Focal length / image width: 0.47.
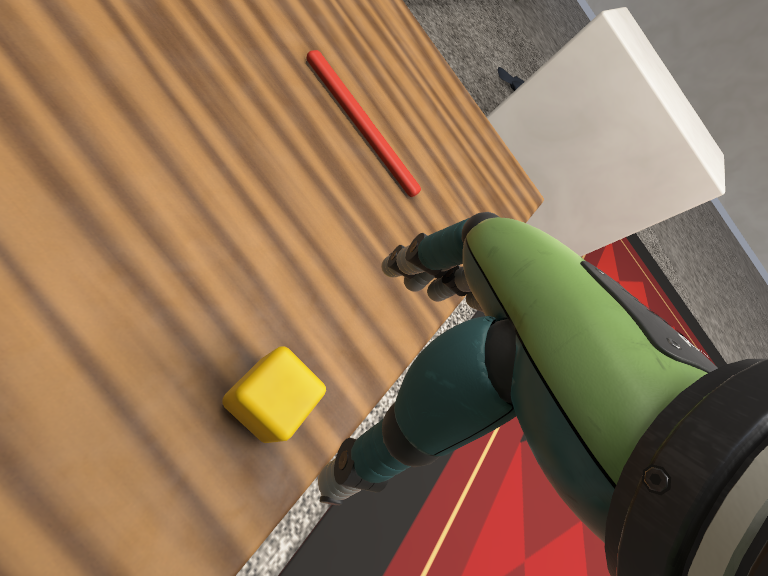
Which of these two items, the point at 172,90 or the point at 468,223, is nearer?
the point at 468,223

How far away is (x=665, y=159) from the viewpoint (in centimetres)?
160.5

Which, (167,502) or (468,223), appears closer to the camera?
(468,223)

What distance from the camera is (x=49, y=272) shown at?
0.986 feet

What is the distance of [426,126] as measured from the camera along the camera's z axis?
0.674 meters

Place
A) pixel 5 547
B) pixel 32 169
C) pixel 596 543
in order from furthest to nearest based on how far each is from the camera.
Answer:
pixel 596 543, pixel 32 169, pixel 5 547

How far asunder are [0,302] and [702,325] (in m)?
4.468

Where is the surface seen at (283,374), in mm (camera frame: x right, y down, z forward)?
(-84, 72, 315)

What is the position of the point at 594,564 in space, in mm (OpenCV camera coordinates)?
(878, 1153, 1569)

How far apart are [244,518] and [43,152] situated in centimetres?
35.9

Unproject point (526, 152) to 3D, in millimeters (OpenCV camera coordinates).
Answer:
(726, -690, 1915)

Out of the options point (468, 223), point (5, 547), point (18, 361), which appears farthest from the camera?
point (18, 361)

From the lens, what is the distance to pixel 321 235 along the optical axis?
0.461 meters

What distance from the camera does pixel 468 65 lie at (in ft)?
8.570

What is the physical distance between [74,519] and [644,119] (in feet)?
6.716

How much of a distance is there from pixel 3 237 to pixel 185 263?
0.127 meters

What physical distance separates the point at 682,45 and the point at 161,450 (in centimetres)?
745.5

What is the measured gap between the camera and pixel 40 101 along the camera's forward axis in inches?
13.40

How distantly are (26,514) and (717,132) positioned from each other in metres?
7.710

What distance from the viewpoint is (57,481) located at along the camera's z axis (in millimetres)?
262

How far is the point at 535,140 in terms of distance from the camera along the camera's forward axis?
1862 millimetres

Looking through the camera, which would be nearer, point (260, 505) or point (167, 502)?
point (167, 502)

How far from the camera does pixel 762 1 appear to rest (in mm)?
4652
